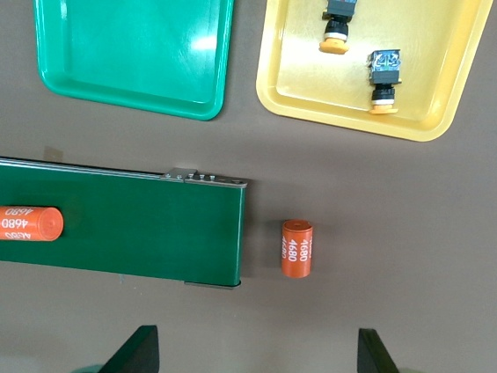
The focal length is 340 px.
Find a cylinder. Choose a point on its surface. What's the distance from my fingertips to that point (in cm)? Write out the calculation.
Where the fingertips would meet: pixel (261, 336), depth ≈ 16.4 cm
Cylinder: pixel (22, 223), depth ≈ 44.2 cm
Forward = object depth − fingertip depth = 44.2 − 16.4 = 27.8 cm
Right of the fingertips ≈ -33.2 cm
Down from the fingertips ≈ -4.5 cm
Total distance = √(forward² + right² + down²) = √(27.8² + (-33.2)² + (-4.5)²) = 43.5 cm
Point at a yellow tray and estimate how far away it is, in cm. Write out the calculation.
Position in the image: (303, 83)
Opposite edges: (259, 70), (468, 70)
Size in pixels = 468 − 259 = 209 px
Physical size ≈ 26.9 cm
Distance from the camera = focal length × physical size / size in pixels = 340 × 26.9 / 209 = 43.8 cm
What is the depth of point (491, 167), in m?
0.49
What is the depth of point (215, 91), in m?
0.46
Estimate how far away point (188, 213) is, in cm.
46.5
